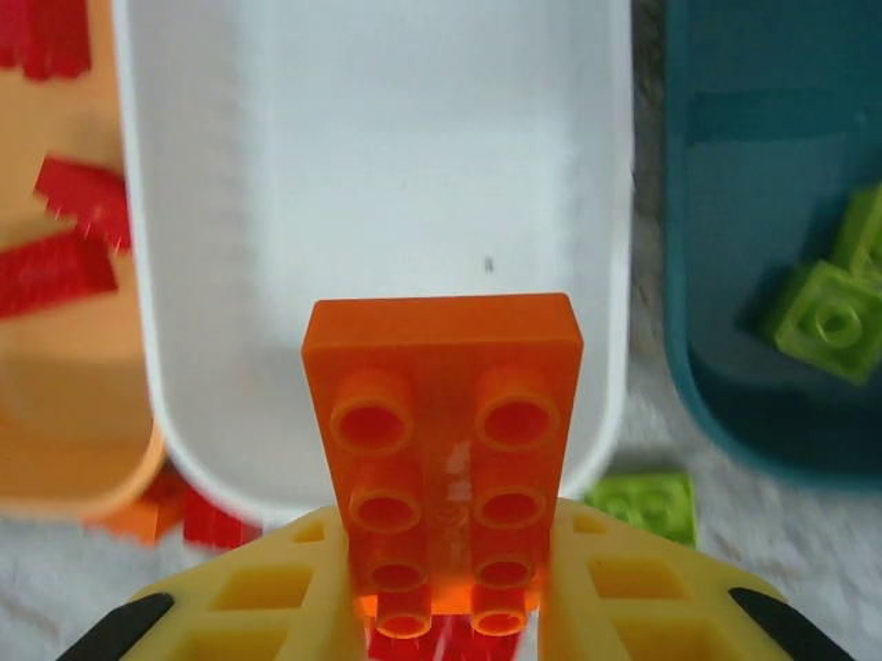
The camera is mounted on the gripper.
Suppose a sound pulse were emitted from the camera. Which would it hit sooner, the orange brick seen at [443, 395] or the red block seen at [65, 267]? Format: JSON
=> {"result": "the orange brick"}
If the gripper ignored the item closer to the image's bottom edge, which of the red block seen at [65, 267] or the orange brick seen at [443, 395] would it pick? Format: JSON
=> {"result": "the red block"}
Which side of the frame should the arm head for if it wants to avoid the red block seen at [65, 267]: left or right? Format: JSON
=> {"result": "right"}
